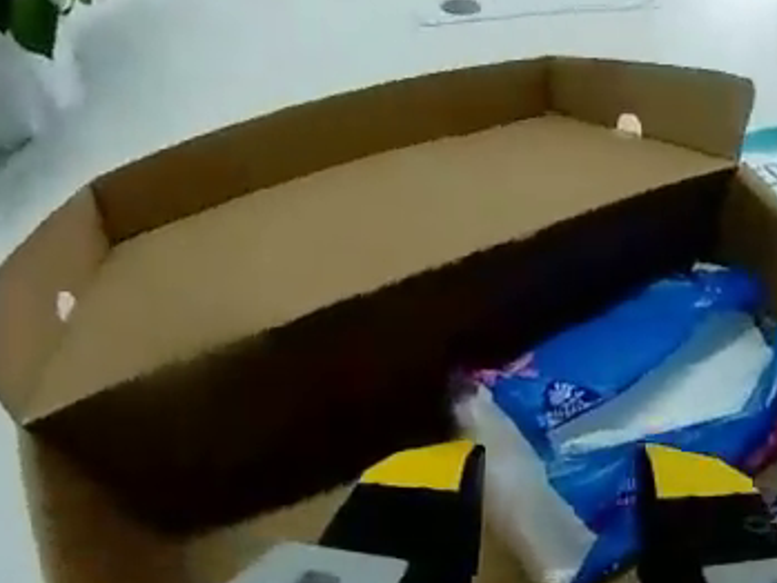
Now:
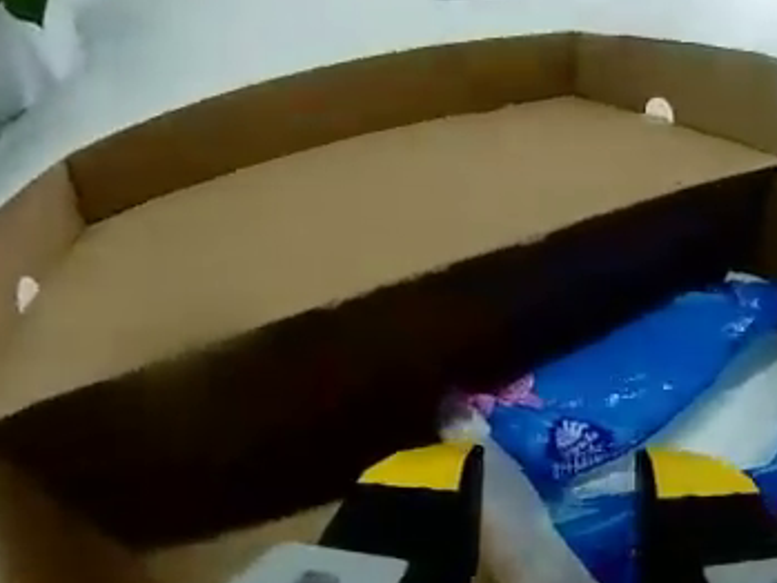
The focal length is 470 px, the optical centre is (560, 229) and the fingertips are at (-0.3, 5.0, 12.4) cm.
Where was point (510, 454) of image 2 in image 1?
[509, 415]
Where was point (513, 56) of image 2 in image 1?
[494, 82]
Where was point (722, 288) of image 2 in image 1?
[689, 276]
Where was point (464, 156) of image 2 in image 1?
[460, 173]
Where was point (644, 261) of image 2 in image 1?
[619, 252]
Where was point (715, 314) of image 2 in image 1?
[685, 297]
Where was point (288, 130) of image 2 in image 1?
[298, 154]
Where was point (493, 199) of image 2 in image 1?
[490, 206]
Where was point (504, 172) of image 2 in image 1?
[497, 184]
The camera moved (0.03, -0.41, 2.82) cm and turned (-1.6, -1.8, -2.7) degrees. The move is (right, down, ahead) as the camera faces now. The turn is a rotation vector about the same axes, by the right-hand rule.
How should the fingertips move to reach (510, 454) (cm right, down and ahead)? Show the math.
Same point in image 1: (509, 415)
Lens distortion: too large to triangulate
Depth ≈ 11.8 cm
Right of the camera ≈ -1.4 cm
Down from the camera ≈ 6.2 cm
From the fingertips = (right, down, depth) - fingertips = (-1.4, 6.2, 11.8) - (-0.3, 5.0, 12.4) = (-1.1, 1.2, -0.6) cm
Would closing now pinch that exact spot? maybe
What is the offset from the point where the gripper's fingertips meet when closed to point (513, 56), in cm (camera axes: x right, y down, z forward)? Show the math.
Same point in image 1: (494, 82)
Lens distortion: small
With the camera's turn undone = (494, 82) rotated by (1.6, 1.8, 2.7) degrees = (516, 65)
Shift in y = 65 - 56 = 9 px, too small to triangulate
Depth ≈ 24.4 cm
Right of the camera ≈ -2.6 cm
Down from the camera ≈ -9.5 cm
From the fingertips = (right, down, depth) - fingertips = (-2.6, -9.5, 24.4) - (-0.3, 5.0, 12.4) = (-2.3, -14.5, 12.0) cm
Would closing now pinch that exact spot? no
